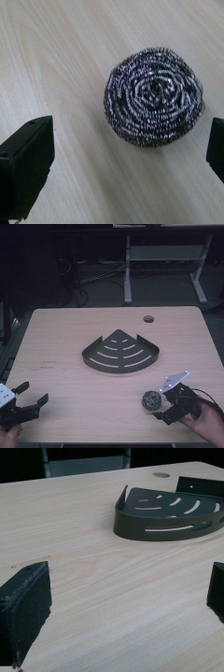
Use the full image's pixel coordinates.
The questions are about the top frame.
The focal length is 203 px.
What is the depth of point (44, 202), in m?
0.138
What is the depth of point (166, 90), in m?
0.110
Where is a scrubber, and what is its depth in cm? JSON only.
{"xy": [154, 96], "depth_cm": 11.0}
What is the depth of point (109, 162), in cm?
14.2
